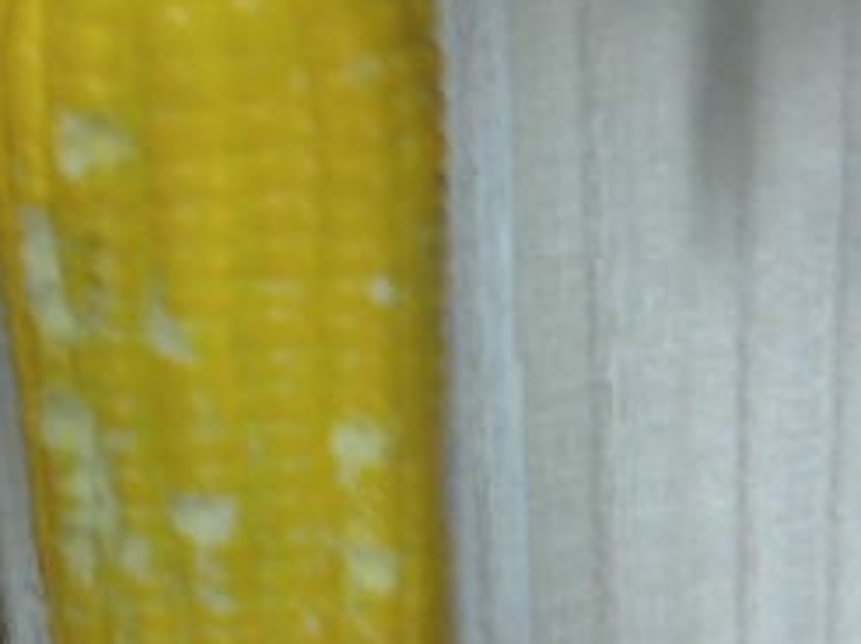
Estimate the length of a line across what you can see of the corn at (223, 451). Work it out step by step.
Physical size ≈ 4.3 cm
Opposite edges: (30, 454), (436, 449)
Apparent size = √((436 − 30)² + (454 − 449)²) = 406 px
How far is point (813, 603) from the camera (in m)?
0.226
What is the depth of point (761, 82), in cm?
20.4
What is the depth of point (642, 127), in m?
0.205
